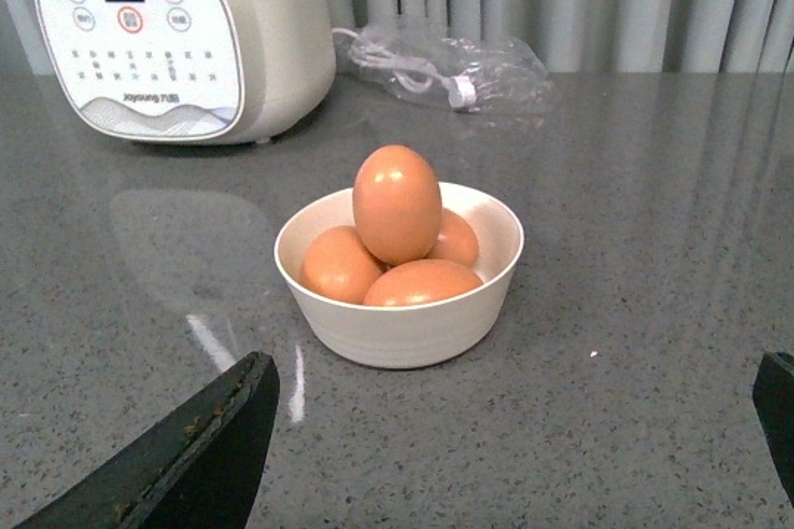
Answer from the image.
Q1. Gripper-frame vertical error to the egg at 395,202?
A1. down by 0.047 m

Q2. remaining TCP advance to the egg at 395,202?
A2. ~0.157 m

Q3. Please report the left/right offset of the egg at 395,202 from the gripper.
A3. left by 0.036 m

